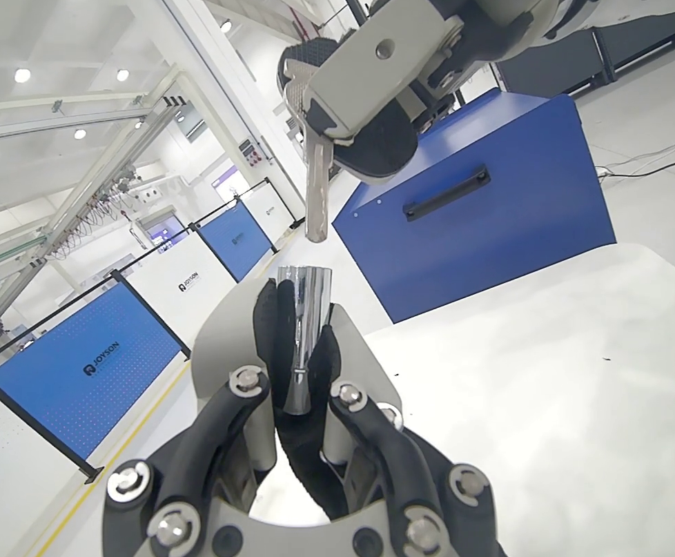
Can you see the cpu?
no
closer one? the point at (x=243, y=52) / the point at (x=509, y=304)
The point at (x=509, y=304) is nearer.
What's the distance between the point at (x=236, y=270) and the point at (x=385, y=468)? Roughly is fine.
Somewhere around 487 cm.
Camera distance of the key? Roughly is fine. Not visible? Then just say NOT_FOUND.
Its depth is about 11 cm.
